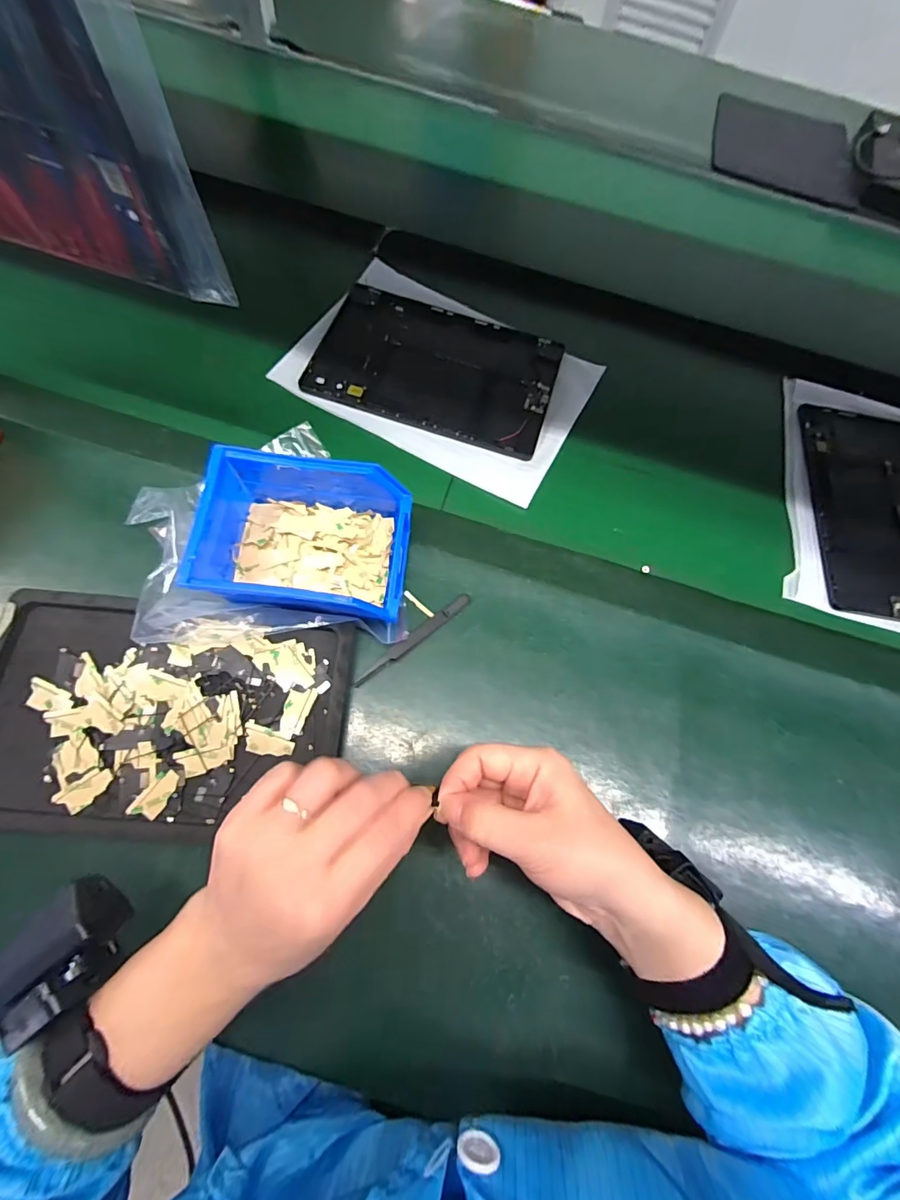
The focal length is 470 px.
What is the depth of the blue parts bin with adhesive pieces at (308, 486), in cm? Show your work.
Edges: (194, 517), (407, 554)
Real span parallel to the image plane ≈ 16.6 cm
Span in pixels = sqrt((407 - 194)^2 + (554 - 517)^2) = 216 px
Distance from the camera = focal length * real span / span in pixels = 470 * 16.6 / 216 = 36.1 cm
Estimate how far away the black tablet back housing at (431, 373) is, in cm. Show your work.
Edges: (321, 338), (548, 405)
Real span parallel to the image plane ≈ 23.9 cm
Span in pixels = sqrt((548 - 321)^2 + (405 - 338)^2) = 237 px
Distance from the camera = focal length * real span / span in pixels = 470 * 23.9 / 237 = 47.4 cm
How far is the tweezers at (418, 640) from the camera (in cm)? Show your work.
Edges: (354, 686), (468, 596)
Real span parallel to the image plane ≈ 11.5 cm
Span in pixels = sqrt((468 - 354)^2 + (686 - 596)^2) = 145 px
Distance from the camera = focal length * real span / span in pixels = 470 * 11.5 / 145 = 37.3 cm
